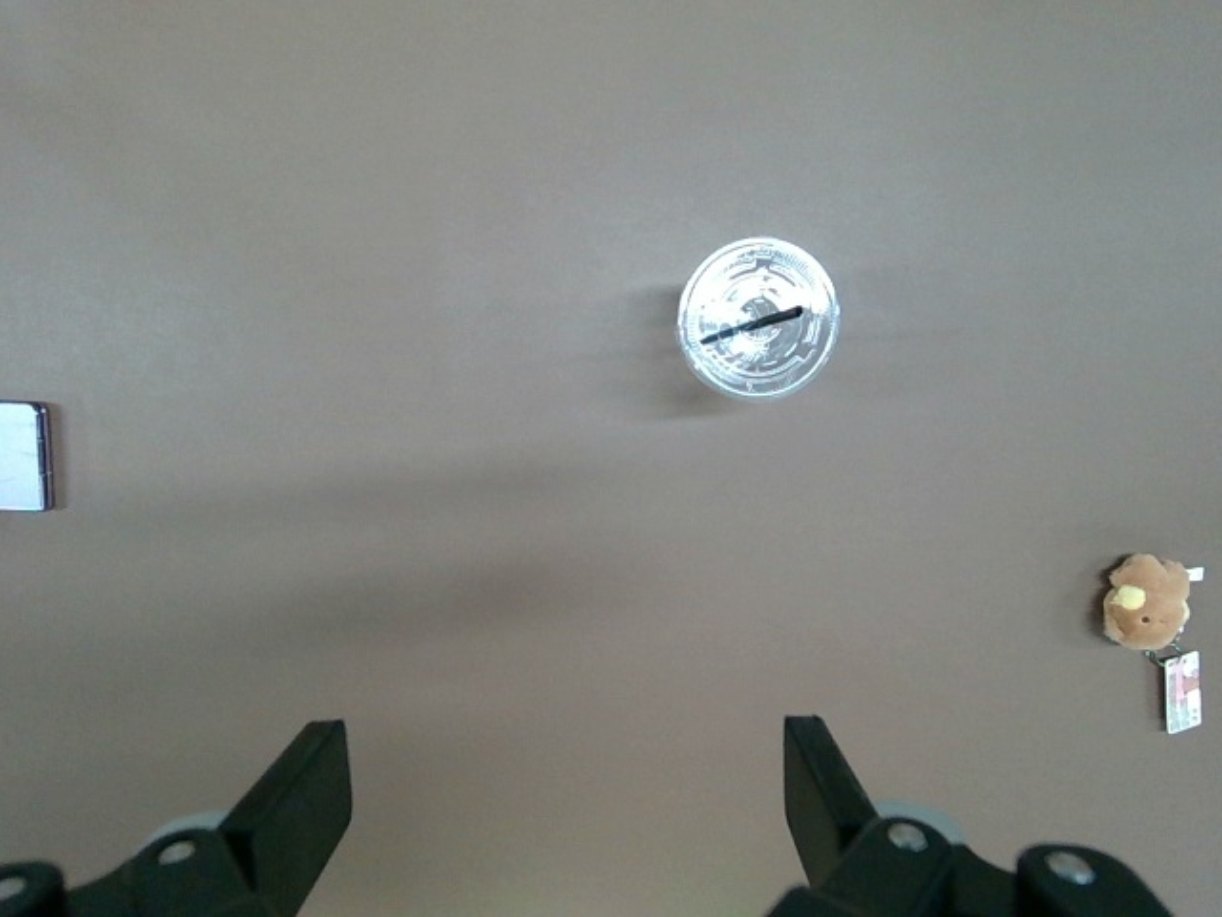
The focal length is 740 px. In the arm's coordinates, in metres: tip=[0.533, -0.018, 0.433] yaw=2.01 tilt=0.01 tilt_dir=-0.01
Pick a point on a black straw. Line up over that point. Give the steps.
Black straw: at (758, 318)
Spot straight below the gripper: (598, 470)
Error right in the image: about 0.102 m
Error up in the image: about 0.111 m
Image right, in the arm's axes = (cos(yaw), sin(yaw)) = (cos(2.01), sin(2.01)) = (-0.425, 0.905)
Image up, in the arm's axes = (-sin(yaw), cos(yaw)) = (-0.905, -0.425)
Move = error right * image right + error up * image up = 0.102 * (-0.425, 0.905) + 0.111 * (-0.905, -0.425) = (-0.144, 0.045) m
Goal = tip + move = (0.533, -0.018) + (-0.144, 0.045) = (0.389, 0.027) m
Distance to move = sqrt((-0.144)^2 + 0.045^2) = 0.151 m
Lined up before moving (within 0.02 m)? 0.151 >= 0.02, so no
